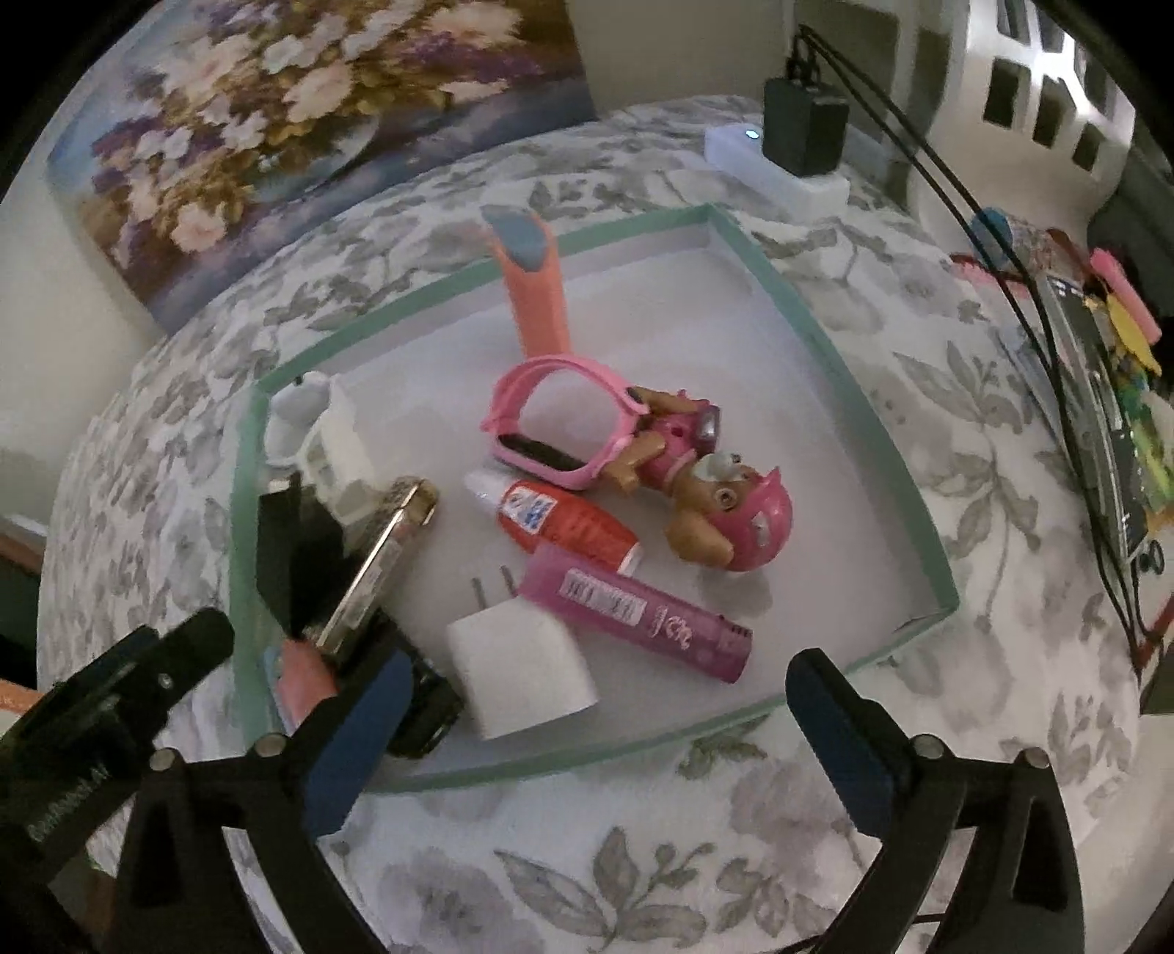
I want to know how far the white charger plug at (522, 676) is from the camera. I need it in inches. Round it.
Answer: 5 in
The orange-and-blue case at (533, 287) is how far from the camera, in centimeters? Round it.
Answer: 16 cm
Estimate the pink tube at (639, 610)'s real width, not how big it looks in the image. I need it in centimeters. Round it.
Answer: 2 cm
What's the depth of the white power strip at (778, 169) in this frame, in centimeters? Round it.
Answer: 21 cm
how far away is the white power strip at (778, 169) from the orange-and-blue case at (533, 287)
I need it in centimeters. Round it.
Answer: 21 cm
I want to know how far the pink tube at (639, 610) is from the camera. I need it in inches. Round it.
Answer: 6 in
